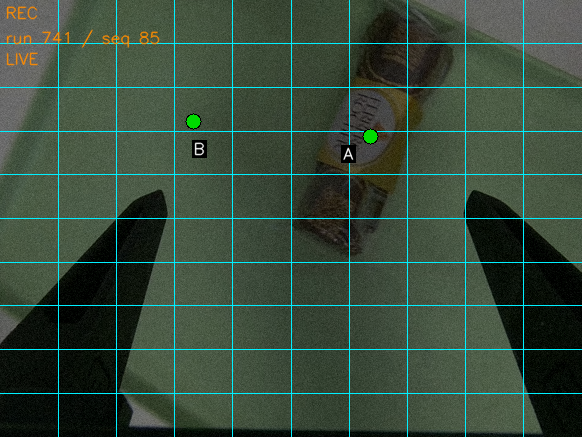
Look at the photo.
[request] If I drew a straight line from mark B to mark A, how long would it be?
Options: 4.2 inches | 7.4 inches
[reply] 4.2 inches
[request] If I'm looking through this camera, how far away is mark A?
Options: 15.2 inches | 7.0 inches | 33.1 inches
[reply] 7.0 inches
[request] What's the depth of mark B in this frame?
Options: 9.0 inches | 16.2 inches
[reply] 9.0 inches
